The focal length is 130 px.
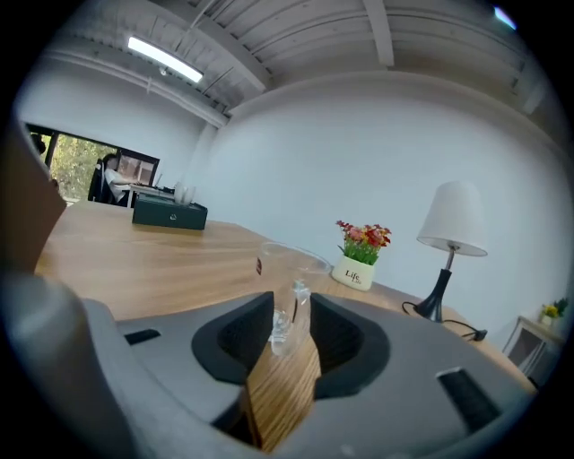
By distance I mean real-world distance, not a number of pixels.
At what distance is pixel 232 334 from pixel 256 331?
0.087 feet

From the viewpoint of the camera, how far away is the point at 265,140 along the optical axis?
1.590 meters

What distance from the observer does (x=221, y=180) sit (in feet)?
6.638

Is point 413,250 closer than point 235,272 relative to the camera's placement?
No

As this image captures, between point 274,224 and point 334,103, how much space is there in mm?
1451

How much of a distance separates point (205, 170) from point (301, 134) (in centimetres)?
216.0

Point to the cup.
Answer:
(289, 267)

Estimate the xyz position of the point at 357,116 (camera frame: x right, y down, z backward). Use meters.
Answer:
(0.652, -1.018, -0.973)

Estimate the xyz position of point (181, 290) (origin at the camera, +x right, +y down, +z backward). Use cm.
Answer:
(-14.0, 8.6, -14.3)

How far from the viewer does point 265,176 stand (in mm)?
1507

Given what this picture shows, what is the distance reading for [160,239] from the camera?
252mm

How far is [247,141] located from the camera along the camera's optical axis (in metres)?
1.815

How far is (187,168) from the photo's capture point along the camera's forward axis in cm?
261.8

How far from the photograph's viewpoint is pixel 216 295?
0.543 ft

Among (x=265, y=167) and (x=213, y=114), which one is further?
(x=213, y=114)

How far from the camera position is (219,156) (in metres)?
2.224

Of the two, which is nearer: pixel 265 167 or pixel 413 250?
pixel 413 250

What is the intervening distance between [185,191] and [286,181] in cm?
105.5
